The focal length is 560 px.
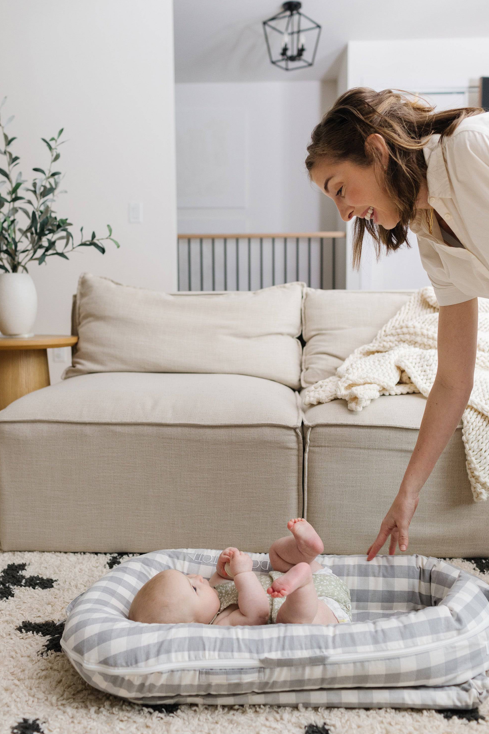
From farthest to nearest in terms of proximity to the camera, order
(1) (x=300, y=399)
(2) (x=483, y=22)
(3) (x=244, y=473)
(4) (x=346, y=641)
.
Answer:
(2) (x=483, y=22) > (1) (x=300, y=399) > (3) (x=244, y=473) > (4) (x=346, y=641)

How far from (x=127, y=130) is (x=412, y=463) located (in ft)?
9.21

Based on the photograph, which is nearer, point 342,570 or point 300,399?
point 342,570

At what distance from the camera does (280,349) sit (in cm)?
199

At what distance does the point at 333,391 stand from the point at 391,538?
0.54m

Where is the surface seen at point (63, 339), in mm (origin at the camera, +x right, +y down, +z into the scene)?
(-675, -103, 2095)

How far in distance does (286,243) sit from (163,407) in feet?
12.4

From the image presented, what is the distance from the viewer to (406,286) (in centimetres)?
475

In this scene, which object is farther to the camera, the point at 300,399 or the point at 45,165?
the point at 45,165

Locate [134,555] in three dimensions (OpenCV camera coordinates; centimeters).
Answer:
(-30, 51, 153)

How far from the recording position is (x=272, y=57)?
4.80 metres

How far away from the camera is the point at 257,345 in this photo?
77.9 inches

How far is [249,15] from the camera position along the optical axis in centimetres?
409

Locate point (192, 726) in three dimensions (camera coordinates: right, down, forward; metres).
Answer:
(-0.08, 0.55, 0.87)

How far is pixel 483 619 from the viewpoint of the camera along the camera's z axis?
3.06 feet

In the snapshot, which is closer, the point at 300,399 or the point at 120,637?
the point at 120,637

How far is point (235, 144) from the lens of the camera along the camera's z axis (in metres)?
5.33

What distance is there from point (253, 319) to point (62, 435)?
0.82m

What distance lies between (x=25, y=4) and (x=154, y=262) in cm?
158

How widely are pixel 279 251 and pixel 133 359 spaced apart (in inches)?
136

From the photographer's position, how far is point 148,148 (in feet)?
10.6

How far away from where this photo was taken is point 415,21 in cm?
426

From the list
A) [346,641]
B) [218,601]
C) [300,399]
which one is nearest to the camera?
[346,641]
